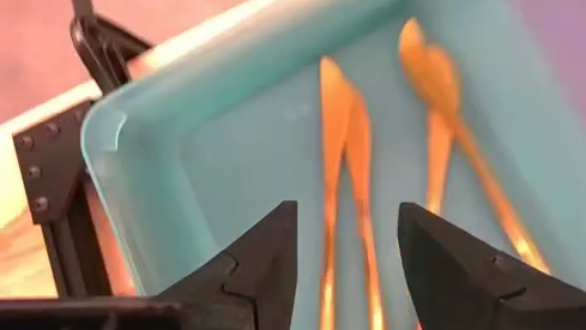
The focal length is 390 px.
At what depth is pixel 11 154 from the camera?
0.29m

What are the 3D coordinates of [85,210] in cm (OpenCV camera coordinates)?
(-13.6, 3.0, 26.2)

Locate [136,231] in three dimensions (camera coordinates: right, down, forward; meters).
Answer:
(-0.079, 0.033, 0.202)

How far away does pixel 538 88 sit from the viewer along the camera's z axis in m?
0.20

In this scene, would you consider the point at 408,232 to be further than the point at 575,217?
No

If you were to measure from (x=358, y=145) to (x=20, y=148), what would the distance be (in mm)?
212

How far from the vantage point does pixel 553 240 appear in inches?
7.45

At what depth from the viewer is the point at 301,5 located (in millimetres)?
170

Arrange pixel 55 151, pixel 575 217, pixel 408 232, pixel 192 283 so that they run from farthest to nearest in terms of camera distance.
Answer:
pixel 55 151 > pixel 575 217 > pixel 408 232 > pixel 192 283

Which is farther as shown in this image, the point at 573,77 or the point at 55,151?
the point at 55,151

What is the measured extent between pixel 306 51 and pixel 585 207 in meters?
0.16

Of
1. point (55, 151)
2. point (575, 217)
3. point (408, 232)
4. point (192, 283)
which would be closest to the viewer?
point (192, 283)

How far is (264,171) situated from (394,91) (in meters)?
0.09

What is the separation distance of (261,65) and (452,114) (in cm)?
10.5

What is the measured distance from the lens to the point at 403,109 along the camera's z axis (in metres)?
0.21

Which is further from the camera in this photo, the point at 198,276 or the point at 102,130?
the point at 102,130

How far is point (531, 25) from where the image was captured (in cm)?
19.7

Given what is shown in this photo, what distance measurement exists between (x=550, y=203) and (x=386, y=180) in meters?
0.08

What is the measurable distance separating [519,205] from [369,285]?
8.9 centimetres

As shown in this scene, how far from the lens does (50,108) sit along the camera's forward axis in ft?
0.93

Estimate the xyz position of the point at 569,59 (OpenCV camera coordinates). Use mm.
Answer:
(145, -55, 192)

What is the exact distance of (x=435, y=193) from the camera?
205 mm

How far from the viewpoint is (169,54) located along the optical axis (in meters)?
0.25
